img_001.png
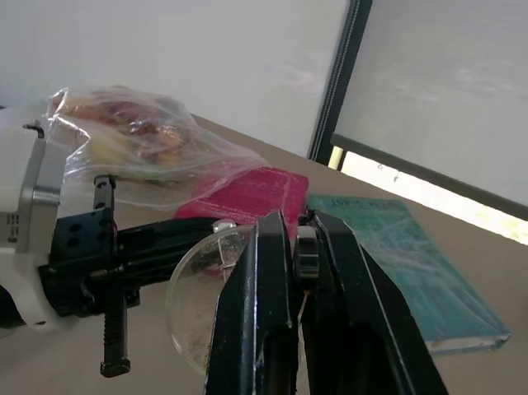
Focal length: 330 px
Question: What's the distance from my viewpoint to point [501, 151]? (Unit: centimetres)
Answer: 62.2 cm

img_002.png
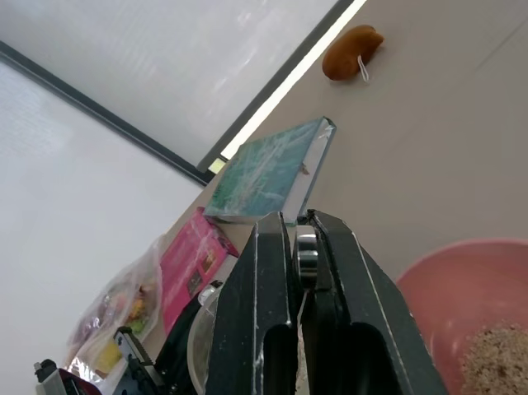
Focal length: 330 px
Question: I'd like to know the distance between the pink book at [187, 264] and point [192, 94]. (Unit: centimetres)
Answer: 48.6 cm

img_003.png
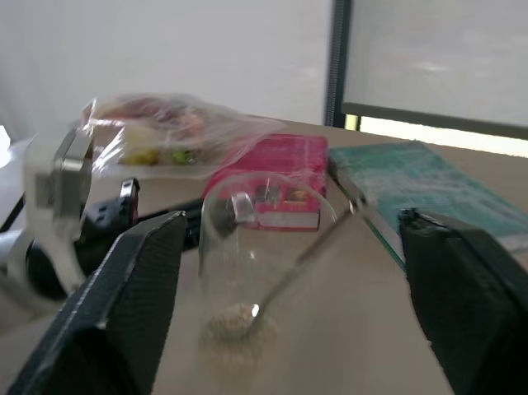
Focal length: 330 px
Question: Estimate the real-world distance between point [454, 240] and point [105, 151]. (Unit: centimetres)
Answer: 43.4 cm

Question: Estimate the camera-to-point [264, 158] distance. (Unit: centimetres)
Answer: 50.0 cm

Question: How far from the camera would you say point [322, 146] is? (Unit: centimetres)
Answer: 53.6 cm

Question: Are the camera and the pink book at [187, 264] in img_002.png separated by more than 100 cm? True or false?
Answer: false

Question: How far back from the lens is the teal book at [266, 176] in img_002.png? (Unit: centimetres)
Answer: 50.6 cm

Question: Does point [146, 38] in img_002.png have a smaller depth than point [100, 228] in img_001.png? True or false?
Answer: false

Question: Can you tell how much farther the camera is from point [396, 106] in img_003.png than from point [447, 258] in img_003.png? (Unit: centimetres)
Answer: 69.8 cm

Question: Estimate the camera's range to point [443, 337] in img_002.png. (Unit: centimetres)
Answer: 20.9 cm

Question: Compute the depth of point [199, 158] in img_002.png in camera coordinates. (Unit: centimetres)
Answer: 93.9 cm

